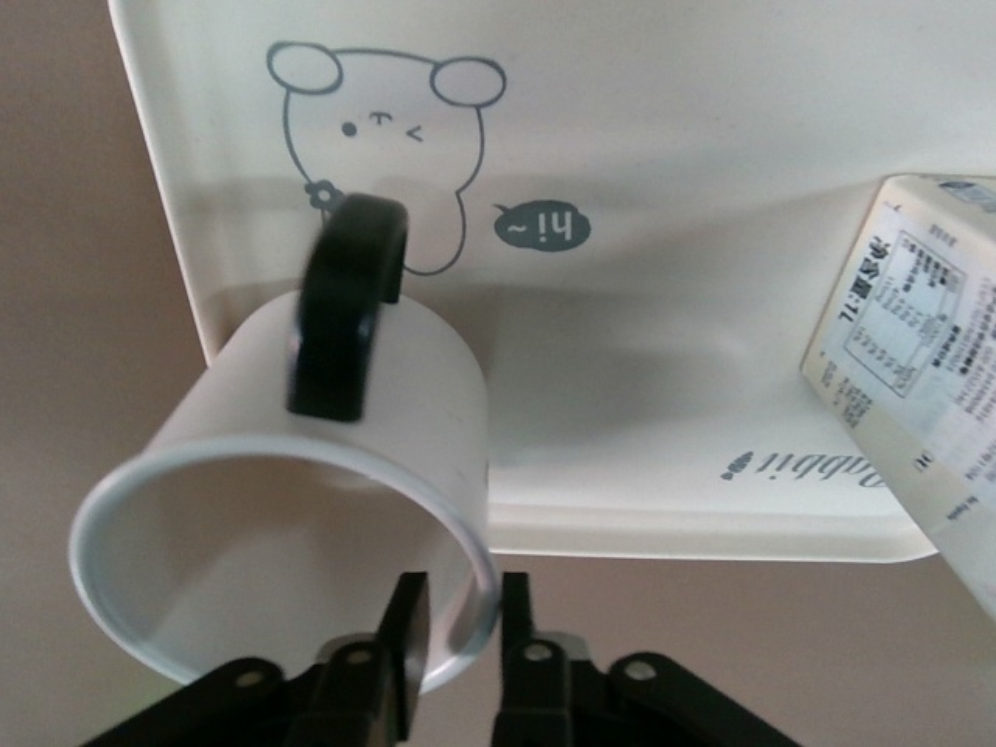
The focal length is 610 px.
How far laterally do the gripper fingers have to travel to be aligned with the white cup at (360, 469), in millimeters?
20 to the left
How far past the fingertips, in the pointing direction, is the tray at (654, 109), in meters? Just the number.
0.007
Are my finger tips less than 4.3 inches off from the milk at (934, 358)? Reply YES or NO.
NO
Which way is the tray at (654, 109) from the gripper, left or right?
right
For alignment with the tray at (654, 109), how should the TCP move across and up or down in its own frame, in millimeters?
51 to the right, then 134 up
